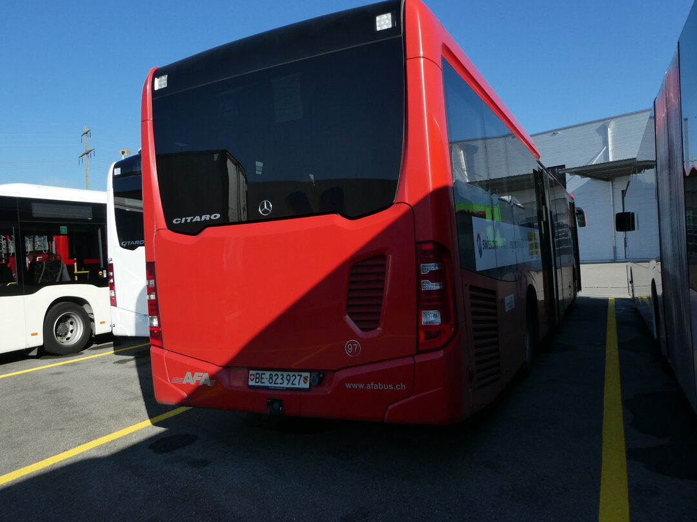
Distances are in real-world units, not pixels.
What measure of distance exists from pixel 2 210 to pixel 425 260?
7820mm

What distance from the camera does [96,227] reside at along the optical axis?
970 cm

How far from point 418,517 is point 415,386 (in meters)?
0.72

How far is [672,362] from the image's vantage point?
5199 millimetres

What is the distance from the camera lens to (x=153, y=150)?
4.27 m

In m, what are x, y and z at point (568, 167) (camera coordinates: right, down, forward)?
(14.64, -6.21, 35.34)

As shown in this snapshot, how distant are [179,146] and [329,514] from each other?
2843 millimetres

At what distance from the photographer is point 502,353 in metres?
4.33

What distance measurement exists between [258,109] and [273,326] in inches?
60.6

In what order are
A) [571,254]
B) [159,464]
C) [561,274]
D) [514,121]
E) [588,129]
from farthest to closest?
[588,129]
[571,254]
[561,274]
[514,121]
[159,464]

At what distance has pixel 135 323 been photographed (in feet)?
26.5

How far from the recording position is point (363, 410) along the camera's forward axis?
338cm

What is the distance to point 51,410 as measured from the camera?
5522 mm

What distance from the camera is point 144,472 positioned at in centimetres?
372

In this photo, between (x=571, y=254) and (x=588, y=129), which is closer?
(x=571, y=254)

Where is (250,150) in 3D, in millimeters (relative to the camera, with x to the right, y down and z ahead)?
(-699, -787, 3739)

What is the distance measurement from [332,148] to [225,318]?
56.6 inches

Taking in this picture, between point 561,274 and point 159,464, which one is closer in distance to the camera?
point 159,464

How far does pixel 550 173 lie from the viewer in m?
9.77

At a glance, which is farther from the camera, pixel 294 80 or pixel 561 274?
pixel 561 274

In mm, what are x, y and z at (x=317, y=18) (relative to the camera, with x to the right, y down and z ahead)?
(-219, -1699, 3667)

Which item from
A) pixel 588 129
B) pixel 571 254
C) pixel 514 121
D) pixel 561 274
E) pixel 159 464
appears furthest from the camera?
pixel 588 129

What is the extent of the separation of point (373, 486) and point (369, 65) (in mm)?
2687
